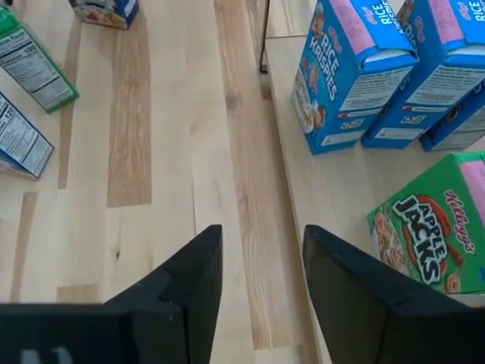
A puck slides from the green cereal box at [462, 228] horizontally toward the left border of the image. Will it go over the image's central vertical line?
Yes.
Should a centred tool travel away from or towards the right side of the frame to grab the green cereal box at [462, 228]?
Towards.
